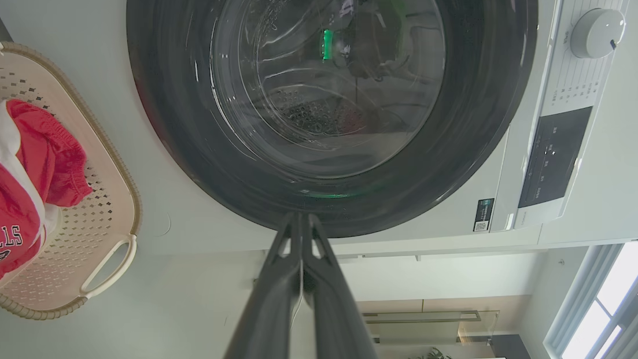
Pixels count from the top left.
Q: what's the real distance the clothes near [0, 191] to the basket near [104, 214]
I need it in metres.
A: about 0.158 m
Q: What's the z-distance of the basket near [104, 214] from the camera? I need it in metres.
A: about 0.402 m
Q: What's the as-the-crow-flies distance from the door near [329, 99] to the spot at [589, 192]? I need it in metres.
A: about 0.392 m
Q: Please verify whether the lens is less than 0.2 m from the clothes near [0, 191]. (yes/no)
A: no
